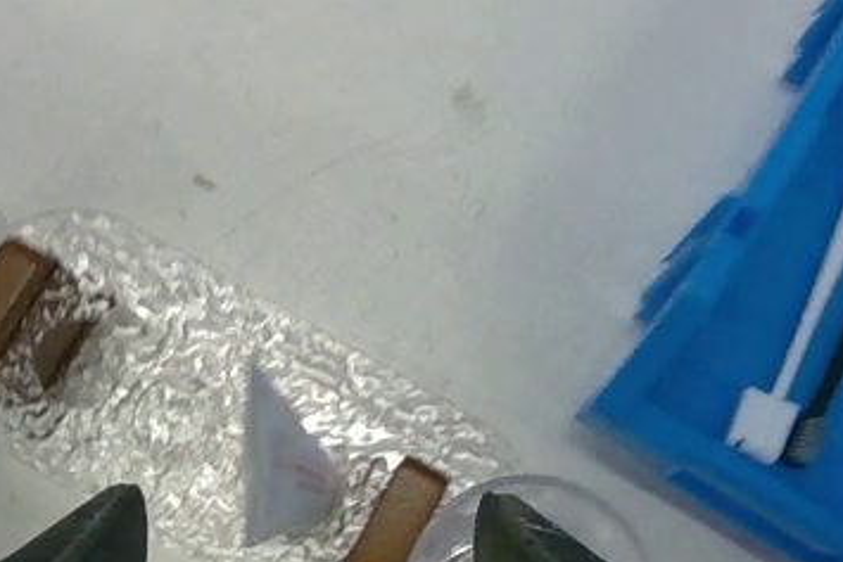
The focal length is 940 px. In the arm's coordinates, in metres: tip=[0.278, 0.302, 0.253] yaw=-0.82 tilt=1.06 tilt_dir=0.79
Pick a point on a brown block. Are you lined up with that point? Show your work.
Brown block: at (407, 503)
Spot straight below the gripper: (348, 545)
Gap right in the picture ≈ 0.020 m
Gap up in the picture ≈ 0.014 m
Picture right, in the arm's axes = (cos(yaw), sin(yaw)) = (cos(-0.82), sin(-0.82)) = (0.682, -0.731)
Picture up, in the arm's axes = (-sin(yaw), cos(yaw)) = (0.731, 0.682)
Move = gap right × picture right + gap up × picture up = 0.020 × (0.682, -0.731) + 0.014 × (0.731, 0.682) = (0.024, -0.005) m
Goal = tip + move = (0.278, 0.302) + (0.024, -0.005) = (0.302, 0.297) m
Length of the move = √(0.024² + (-0.005)²) = 0.025 m
Lined up (within 0.02 m)? 0.025 ≥ 0.02, so no
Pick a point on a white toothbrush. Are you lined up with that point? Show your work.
White toothbrush: at (765, 418)
Spot straight below the gripper: (348, 545)
Gap right in the picture ≈ 0.170 m
Gap up in the picture ≈ 0.055 m
Picture right, in the arm's axes = (cos(yaw), sin(yaw)) = (cos(-0.82), sin(-0.82)) = (0.682, -0.731)
Picture up, in the arm's axes = (-sin(yaw), cos(yaw)) = (0.731, 0.682)
Move = gap right × picture right + gap up × picture up = 0.170 × (0.682, -0.731) + 0.055 × (0.731, 0.682) = (0.156, -0.087) m
Goal = tip + move = (0.278, 0.302) + (0.156, -0.087) = (0.434, 0.215) m
Length of the move = √(0.156² + (-0.087)²) = 0.179 m
Lined up (within 0.02 m)? 0.179 ≥ 0.02, so no
